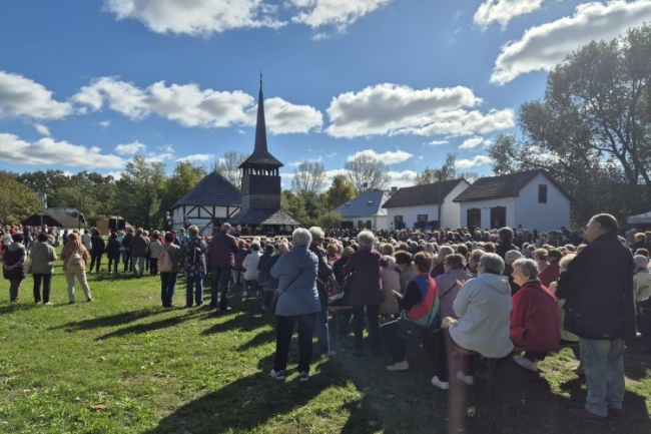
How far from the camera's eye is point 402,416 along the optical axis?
4324 mm

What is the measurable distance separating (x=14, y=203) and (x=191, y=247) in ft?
159

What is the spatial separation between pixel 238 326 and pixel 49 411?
12.9 feet

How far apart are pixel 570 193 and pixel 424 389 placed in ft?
116

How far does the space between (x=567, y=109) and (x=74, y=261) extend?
3590cm

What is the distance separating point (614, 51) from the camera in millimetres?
29953

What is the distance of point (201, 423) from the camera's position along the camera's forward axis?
4195mm

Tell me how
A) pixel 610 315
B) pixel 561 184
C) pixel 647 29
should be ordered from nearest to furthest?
1. pixel 610 315
2. pixel 647 29
3. pixel 561 184

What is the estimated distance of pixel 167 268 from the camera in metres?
9.46

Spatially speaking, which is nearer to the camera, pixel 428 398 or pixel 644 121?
pixel 428 398

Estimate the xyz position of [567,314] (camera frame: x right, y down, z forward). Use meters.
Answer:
(2.55, 1.02, 4.27)

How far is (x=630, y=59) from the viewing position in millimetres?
29156

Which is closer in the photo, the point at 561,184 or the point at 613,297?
the point at 613,297

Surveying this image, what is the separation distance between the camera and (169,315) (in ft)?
29.9

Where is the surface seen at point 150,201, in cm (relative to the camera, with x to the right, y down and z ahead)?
(-2639, -227, 6116)

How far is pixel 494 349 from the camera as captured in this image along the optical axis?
14.9 feet

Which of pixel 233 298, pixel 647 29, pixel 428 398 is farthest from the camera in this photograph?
pixel 647 29

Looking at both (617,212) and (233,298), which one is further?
(617,212)

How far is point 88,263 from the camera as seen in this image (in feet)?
66.9

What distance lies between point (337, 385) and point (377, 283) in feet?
5.24

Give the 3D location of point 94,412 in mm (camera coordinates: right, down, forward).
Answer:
(-2519, 2131, 4418)

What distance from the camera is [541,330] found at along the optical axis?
4855mm

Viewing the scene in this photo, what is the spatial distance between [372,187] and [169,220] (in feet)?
140
